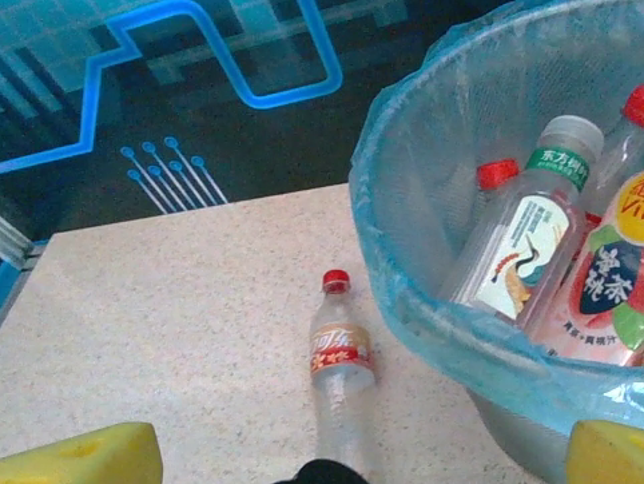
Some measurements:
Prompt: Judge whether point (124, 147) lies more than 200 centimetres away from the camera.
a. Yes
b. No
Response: b. No

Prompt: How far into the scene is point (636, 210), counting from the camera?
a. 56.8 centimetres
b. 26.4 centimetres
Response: b. 26.4 centimetres

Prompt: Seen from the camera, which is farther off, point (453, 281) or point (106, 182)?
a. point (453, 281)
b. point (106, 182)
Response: b. point (106, 182)

